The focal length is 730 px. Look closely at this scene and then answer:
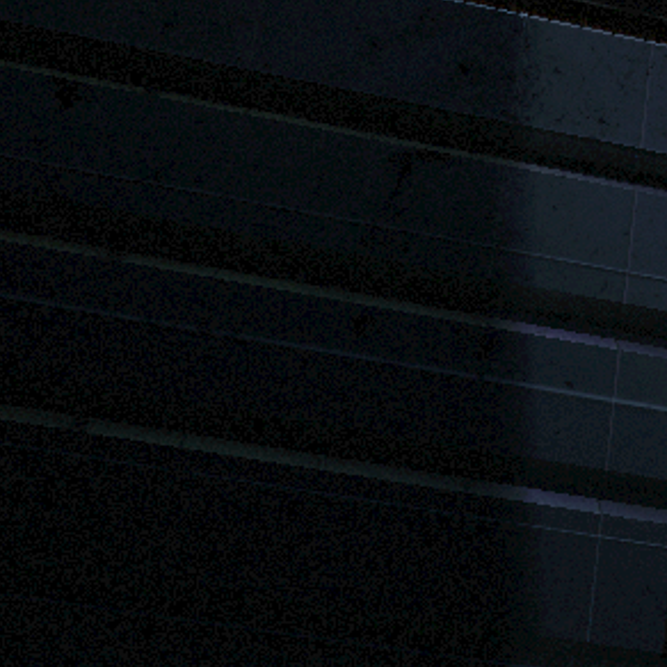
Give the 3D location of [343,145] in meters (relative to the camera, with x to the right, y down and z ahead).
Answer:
(0.08, -1.01, 4.29)

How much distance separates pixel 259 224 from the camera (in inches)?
164

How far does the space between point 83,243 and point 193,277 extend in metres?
0.72

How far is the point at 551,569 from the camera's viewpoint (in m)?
3.60

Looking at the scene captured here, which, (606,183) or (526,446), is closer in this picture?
(526,446)

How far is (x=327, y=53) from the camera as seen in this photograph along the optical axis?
445 centimetres

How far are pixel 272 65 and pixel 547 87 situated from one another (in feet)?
5.13

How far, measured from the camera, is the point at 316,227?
13.6 ft

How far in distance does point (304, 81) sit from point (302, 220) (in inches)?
32.2

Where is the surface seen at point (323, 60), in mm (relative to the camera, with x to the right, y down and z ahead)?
(-29, -1492, 4440)

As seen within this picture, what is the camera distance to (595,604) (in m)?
3.55

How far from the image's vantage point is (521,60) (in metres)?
4.46

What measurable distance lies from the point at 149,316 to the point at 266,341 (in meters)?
0.61

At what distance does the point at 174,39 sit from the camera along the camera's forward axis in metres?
4.47

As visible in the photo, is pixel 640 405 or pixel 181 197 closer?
pixel 640 405

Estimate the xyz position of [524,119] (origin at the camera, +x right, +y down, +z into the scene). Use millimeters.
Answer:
(1112, -1196, 4349)

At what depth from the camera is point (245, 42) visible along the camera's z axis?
4465 millimetres

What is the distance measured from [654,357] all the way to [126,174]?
303 centimetres

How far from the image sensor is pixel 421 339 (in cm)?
397

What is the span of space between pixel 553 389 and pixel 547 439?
28cm
